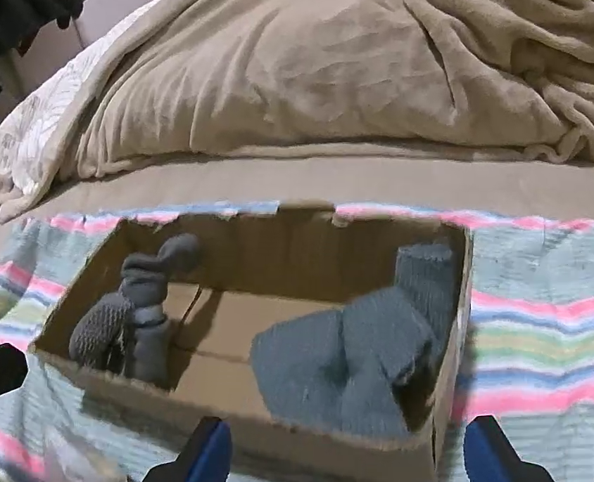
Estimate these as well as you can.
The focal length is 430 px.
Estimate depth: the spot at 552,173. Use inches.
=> 15.4 in
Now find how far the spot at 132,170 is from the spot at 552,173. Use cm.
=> 56.0 cm
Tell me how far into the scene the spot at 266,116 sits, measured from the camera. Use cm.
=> 50.4 cm
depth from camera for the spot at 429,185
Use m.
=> 0.415 m
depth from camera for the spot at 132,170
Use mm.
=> 623 mm
